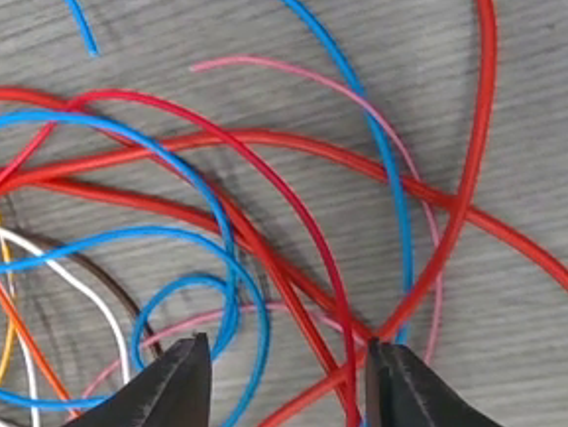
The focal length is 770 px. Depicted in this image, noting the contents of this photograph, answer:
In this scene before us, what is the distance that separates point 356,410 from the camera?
0.568 ft

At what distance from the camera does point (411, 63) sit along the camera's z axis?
166mm

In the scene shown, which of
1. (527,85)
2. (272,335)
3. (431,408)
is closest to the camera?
(431,408)

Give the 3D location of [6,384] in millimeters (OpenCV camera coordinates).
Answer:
(-75, 46, 207)

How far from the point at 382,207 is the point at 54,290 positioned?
8.8 cm

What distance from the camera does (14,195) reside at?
0.197 m

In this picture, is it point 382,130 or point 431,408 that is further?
point 382,130

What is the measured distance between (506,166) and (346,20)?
4.6 centimetres

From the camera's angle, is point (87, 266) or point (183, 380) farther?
point (87, 266)

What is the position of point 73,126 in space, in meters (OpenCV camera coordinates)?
(-0.051, -0.021, 0.189)

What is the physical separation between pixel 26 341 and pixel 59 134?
5.2cm

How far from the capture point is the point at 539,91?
16.0 centimetres

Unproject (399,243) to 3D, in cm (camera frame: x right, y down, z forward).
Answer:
(2.6, 0.7, 17.3)

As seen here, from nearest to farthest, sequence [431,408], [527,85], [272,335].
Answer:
[431,408], [527,85], [272,335]

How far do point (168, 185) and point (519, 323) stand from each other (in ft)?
0.286

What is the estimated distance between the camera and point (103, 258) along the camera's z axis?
0.632 feet

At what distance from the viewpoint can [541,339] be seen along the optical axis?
6.61 inches

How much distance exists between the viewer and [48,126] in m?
0.187

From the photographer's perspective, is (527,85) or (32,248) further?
(32,248)

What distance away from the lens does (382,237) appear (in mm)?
174

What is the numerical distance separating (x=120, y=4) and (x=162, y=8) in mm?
10

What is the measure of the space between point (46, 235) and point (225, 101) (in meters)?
0.059

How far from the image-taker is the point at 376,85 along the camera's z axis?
0.169 m
